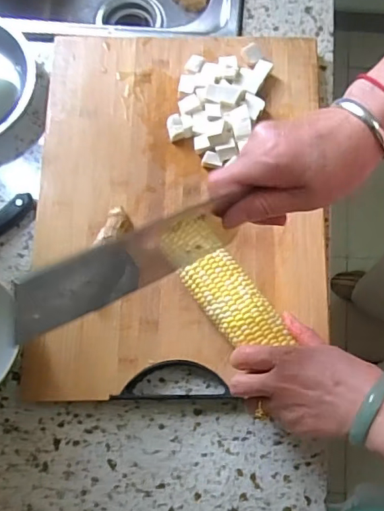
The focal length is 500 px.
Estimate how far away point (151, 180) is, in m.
0.503
